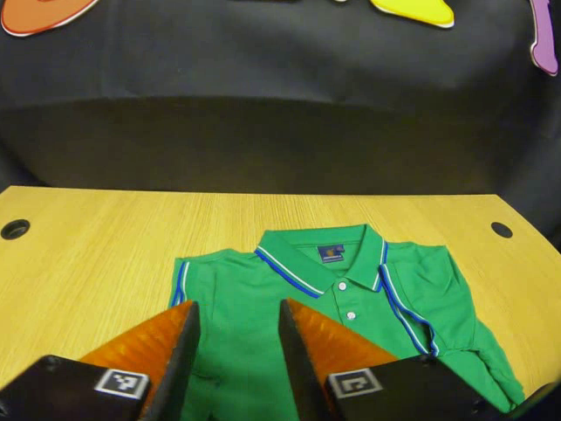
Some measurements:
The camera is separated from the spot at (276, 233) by 12.8 inches.
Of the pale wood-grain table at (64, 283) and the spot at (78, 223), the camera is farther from the spot at (78, 223).
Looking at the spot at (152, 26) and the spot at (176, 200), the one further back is the spot at (176, 200).
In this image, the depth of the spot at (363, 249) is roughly 12.1 inches.
